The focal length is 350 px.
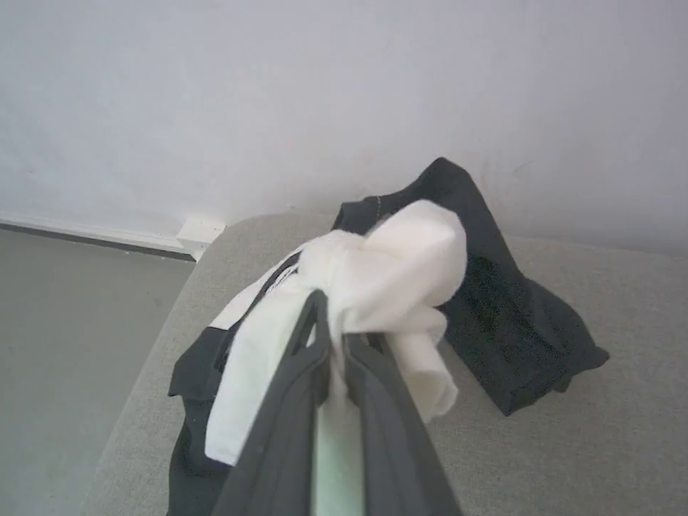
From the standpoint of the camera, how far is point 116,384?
73.5cm

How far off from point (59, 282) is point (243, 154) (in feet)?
2.46

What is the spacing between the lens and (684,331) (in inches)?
11.45

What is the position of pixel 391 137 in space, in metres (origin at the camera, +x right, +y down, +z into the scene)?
(0.053, -0.135, 0.394)

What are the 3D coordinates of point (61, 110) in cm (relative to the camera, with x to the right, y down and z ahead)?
(-46.0, -24.1, 56.0)

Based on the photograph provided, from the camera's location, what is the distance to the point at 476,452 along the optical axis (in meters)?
0.25

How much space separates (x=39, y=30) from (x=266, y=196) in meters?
0.36

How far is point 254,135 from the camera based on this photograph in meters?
0.47

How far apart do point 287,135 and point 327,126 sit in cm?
6.3

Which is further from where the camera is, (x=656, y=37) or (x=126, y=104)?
(x=126, y=104)

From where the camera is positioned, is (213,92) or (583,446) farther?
(213,92)

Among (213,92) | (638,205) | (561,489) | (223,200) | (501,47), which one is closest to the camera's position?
(561,489)

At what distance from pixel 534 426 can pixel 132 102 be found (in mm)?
607

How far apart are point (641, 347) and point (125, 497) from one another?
43.6 centimetres

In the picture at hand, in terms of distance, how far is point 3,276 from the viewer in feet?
3.13

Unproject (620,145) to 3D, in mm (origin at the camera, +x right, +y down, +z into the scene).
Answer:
(256, -104, 312)

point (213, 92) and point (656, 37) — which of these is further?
point (213, 92)

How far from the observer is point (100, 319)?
834 millimetres

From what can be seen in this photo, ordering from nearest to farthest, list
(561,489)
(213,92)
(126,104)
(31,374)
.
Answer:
1. (561,489)
2. (213,92)
3. (126,104)
4. (31,374)

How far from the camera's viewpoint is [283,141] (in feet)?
1.50

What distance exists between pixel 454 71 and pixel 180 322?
1.188 ft

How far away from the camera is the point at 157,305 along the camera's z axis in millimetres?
832

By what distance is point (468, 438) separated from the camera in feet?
0.84
